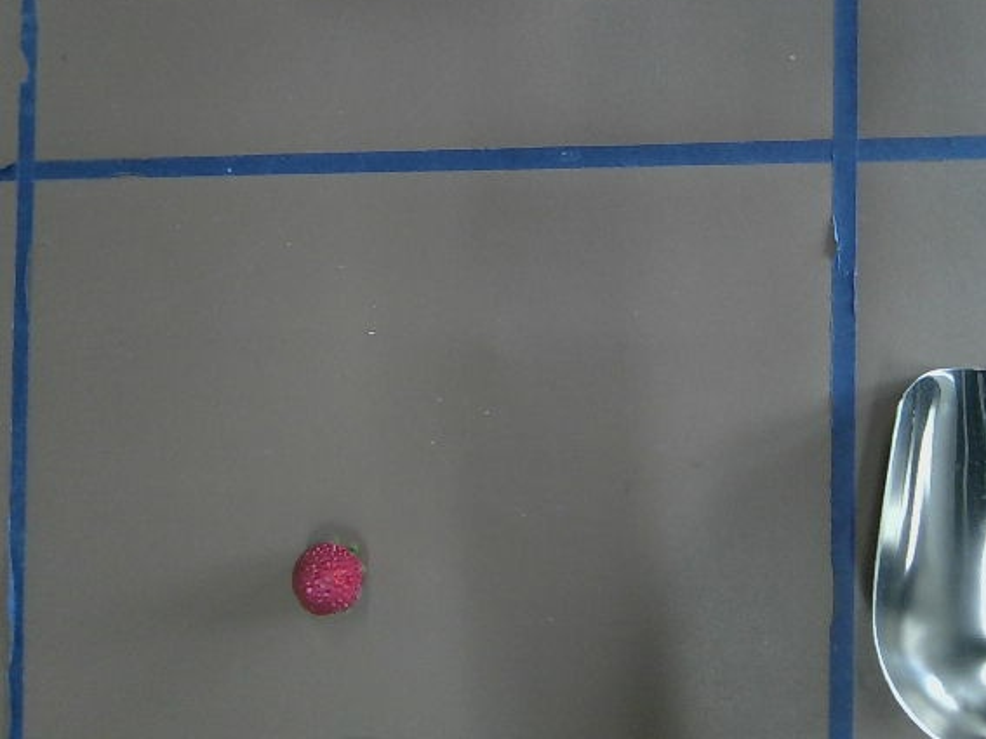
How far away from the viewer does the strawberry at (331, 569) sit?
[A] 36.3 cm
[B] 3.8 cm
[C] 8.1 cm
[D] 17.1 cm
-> A
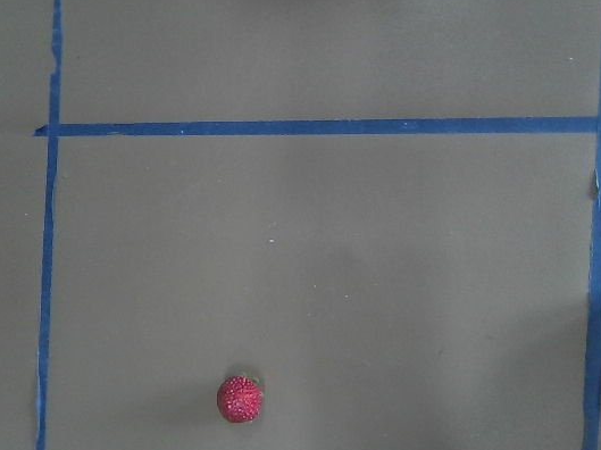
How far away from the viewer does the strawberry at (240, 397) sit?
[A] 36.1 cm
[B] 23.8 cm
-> A
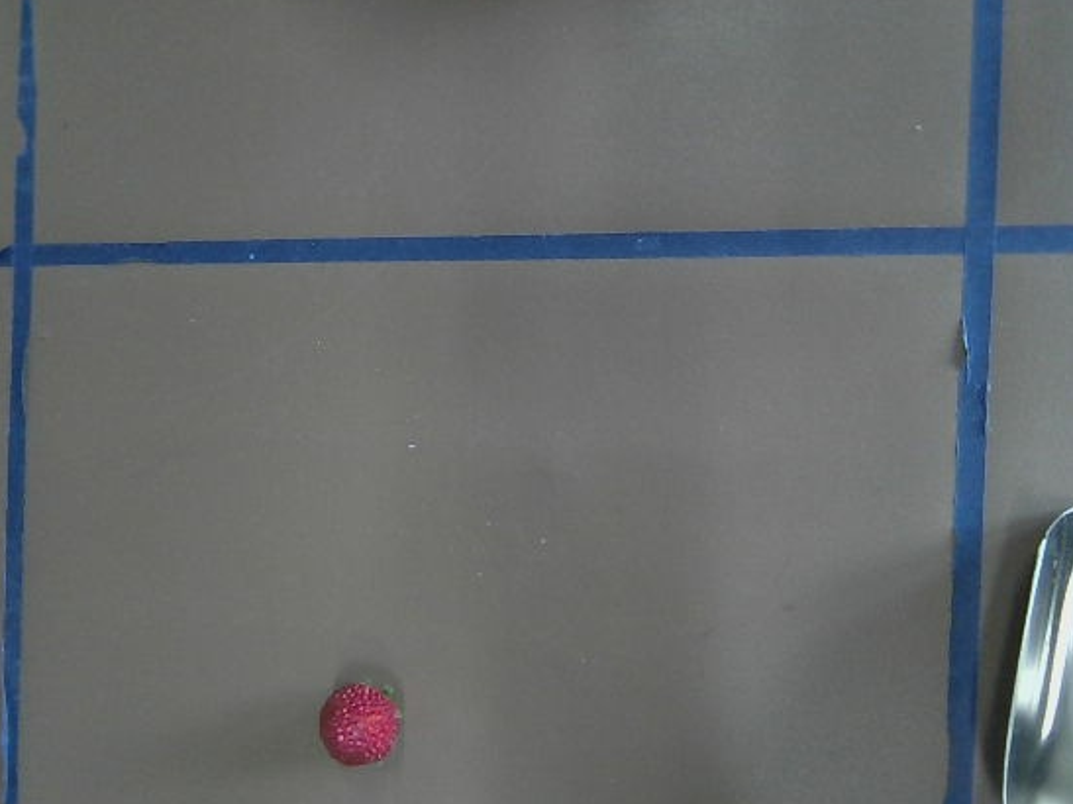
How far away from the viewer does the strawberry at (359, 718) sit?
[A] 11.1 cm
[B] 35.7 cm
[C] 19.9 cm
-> B
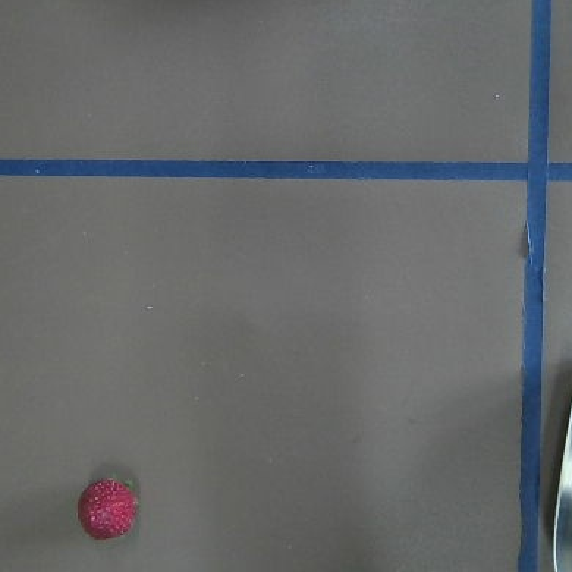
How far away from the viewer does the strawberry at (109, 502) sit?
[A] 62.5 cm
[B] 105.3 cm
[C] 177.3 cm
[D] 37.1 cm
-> D
